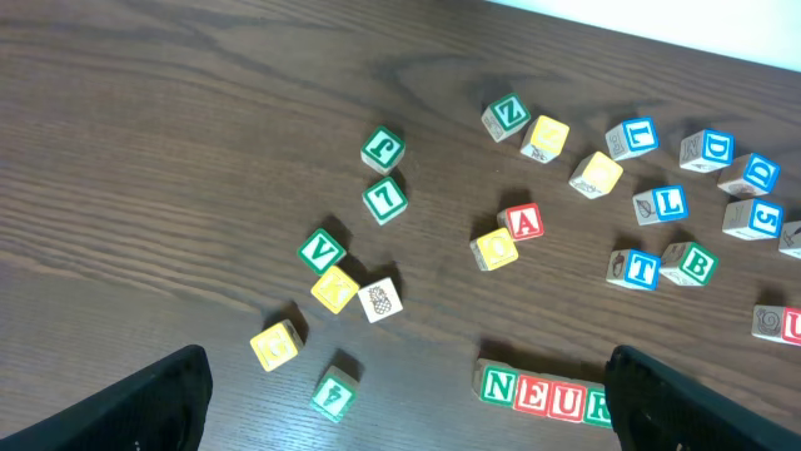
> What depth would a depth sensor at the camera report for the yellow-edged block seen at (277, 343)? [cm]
33.6 cm
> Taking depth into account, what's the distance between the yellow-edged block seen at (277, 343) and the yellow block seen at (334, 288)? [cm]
6.5 cm
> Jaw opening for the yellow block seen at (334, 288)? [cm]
3.1 cm
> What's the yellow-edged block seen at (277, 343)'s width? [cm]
3.5 cm
